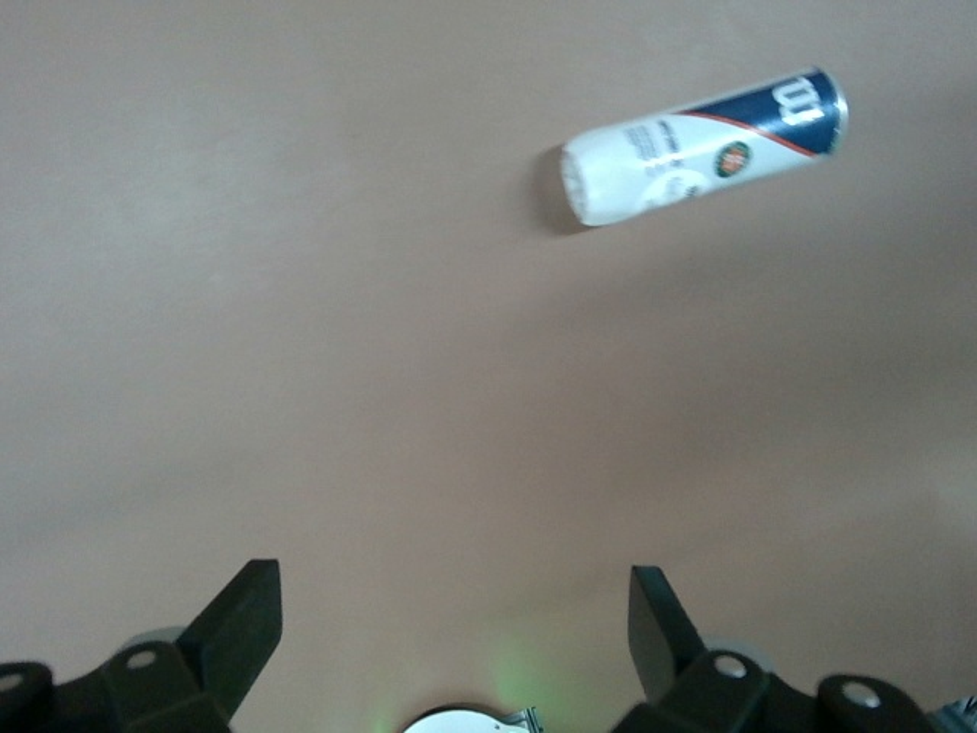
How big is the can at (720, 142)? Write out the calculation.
True size ≈ 22.4 cm
Edge pixels: (565, 187), (846, 107)
Size in the image = √((846 − 565)² + (187 − 107)²) = 292 px
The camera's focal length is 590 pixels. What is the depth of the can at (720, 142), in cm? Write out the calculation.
Depth = focal length × true size / size in the image = 590 × 22.4 / 292 = 45.3 cm
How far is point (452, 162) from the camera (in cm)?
50.3
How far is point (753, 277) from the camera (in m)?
0.569
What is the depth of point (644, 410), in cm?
59.7
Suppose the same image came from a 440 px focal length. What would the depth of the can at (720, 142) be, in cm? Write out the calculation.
Depth = focal length × true size / size in the image = 440 × 22.4 / 292 = 33.8 cm
